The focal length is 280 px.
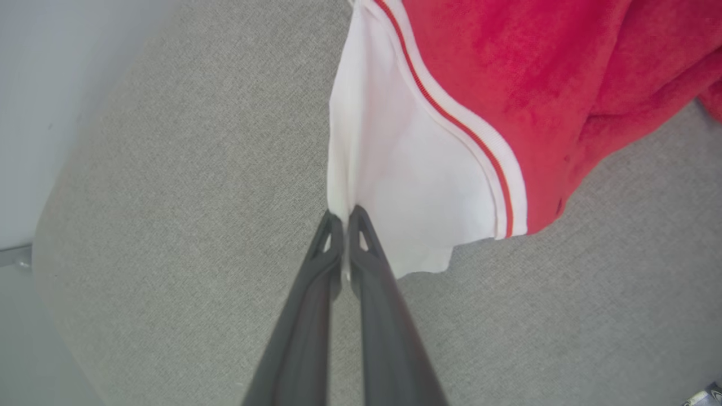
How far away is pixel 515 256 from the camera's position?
172 millimetres

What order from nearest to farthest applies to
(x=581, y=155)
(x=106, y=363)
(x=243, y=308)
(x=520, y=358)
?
(x=581, y=155) → (x=520, y=358) → (x=243, y=308) → (x=106, y=363)

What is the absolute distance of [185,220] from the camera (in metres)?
0.220

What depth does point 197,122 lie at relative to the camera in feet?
0.716

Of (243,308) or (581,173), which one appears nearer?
(581,173)

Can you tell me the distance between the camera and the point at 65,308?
0.268 meters

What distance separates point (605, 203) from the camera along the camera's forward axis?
0.531 feet

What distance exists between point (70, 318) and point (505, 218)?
16.32 inches

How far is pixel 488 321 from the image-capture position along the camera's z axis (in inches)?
7.00

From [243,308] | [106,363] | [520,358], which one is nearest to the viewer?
[520,358]

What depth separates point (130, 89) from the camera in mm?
244

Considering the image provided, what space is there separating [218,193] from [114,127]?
137 mm

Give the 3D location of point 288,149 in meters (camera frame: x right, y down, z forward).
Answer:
(-0.051, -0.031, 0.198)

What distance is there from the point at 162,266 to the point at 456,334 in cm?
23.5

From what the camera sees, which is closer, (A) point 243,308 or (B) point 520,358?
(B) point 520,358

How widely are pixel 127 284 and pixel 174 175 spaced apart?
0.112 m

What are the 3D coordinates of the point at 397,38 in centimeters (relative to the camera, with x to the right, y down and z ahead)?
(2.2, -8.8, 15.6)

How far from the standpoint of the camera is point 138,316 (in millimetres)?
236

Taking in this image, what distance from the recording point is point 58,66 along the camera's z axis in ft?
1.007

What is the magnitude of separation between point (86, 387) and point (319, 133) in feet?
1.210

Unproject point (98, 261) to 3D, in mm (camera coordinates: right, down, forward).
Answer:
(-244, 64, 248)

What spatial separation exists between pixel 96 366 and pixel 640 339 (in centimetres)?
46.2
